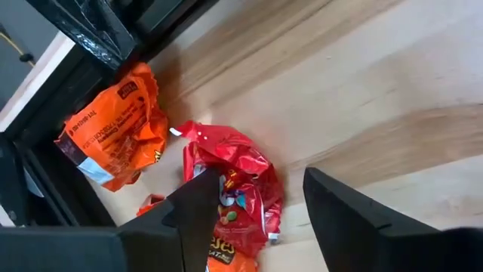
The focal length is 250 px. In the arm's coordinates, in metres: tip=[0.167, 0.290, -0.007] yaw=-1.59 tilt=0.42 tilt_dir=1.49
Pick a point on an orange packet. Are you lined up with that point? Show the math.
Orange packet: pixel (114, 128)
Spot straight below the gripper: (265, 180)
Error right in the picture ~ -0.055 m
Error up in the picture ~ 0.025 m
Picture right, in the arm's axes = (cos(yaw), sin(yaw)) = (cos(-1.59), sin(-1.59)) = (-0.019, -1.000)
Picture up, in the arm's axes = (-sin(yaw), cos(yaw)) = (1.000, -0.019)
Move = error right * picture right + error up * picture up = -0.055 * (-0.019, -1.000) + 0.025 * (1.000, -0.019) = (0.026, 0.055) m
Goal = tip + move = (0.167, 0.290) + (0.026, 0.055) = (0.193, 0.345) m
Length of the move = sqrt(0.026**2 + 0.055**2) = 0.061 m
Lined up (within 0.02 m)? 0.061 >= 0.02, so no
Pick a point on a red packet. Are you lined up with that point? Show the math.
Red packet: pixel (227, 181)
Spot straight below the gripper: (265, 180)
Error right in the picture ~ -0.011 m
Error up in the picture ~ 0.004 m
Picture right, in the arm's axes = (cos(yaw), sin(yaw)) = (cos(-1.59), sin(-1.59)) = (-0.019, -1.000)
Picture up, in the arm's axes = (-sin(yaw), cos(yaw)) = (1.000, -0.019)
Move = error right * picture right + error up * picture up = -0.011 * (-0.019, -1.000) + 0.004 * (1.000, -0.019) = (0.004, 0.011) m
Goal = tip + move = (0.167, 0.290) + (0.004, 0.011) = (0.171, 0.301) m
Length of the move = sqrt(0.004**2 + 0.011**2) = 0.012 m
Lined up (within 0.02 m)? 0.012 < 0.02, so yes
